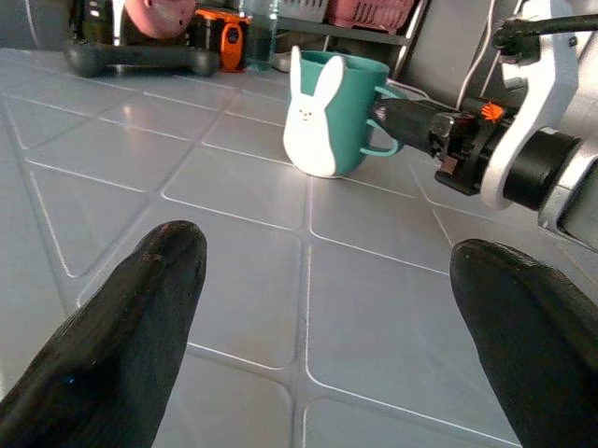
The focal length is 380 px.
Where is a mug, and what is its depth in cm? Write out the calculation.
Position in the image: (332, 112)
Endpoints: (338, 177), (349, 55)
Apparent size = √((349 − 338)² + (177 − 55)²) = 122 px
Real size ≈ 10.4 cm
Distance = focal length × real size / apparent size = 380 × 10.4 / 122 = 32.4 cm
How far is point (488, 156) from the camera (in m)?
0.234
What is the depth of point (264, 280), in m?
0.212
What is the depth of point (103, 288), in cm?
6.9
